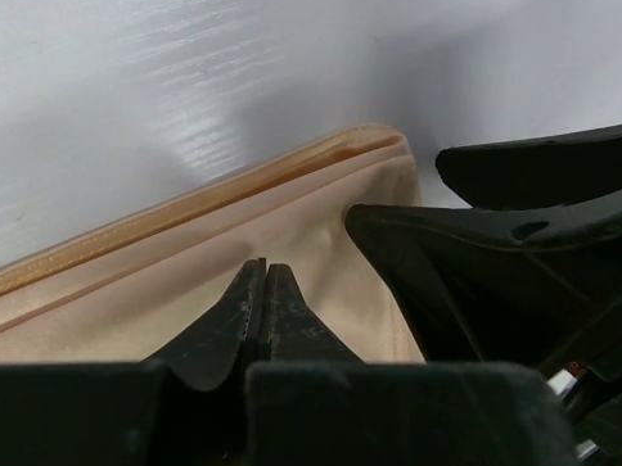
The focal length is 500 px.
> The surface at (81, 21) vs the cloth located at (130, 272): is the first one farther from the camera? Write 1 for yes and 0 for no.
0
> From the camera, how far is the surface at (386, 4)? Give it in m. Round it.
0.17 meters.
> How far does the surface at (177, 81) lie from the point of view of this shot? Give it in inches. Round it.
6 inches.
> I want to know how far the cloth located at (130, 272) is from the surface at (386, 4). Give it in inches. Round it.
5 inches.
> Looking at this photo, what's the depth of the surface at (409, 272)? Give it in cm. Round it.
16 centimeters.
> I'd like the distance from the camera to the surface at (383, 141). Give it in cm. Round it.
19 centimeters.
